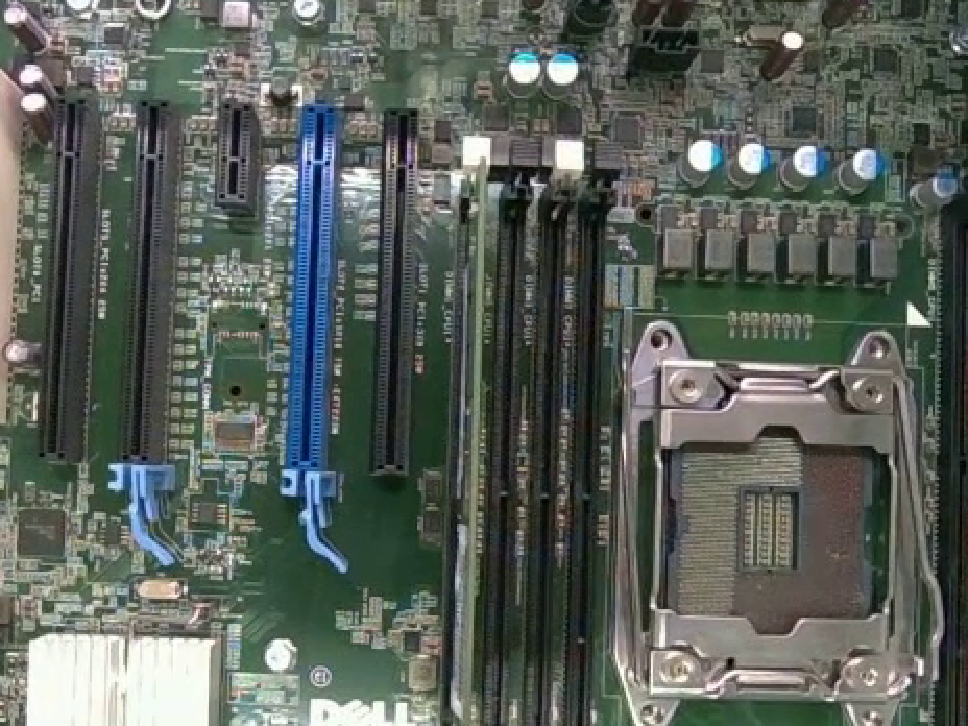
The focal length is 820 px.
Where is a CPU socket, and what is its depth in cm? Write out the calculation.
Location: (775, 574)
Opposite edges: (775, 699), (784, 365)
Size in the image = sqrt((784 - 775)^2 + (699 - 365)^2) = 334 px
Physical size: about 8.4 cm
Depth = focal length * physical size / size in the image = 820 * 8.4 / 334 = 20.6 cm
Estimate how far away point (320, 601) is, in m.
0.207
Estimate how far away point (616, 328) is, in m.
0.210
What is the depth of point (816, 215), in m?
0.211
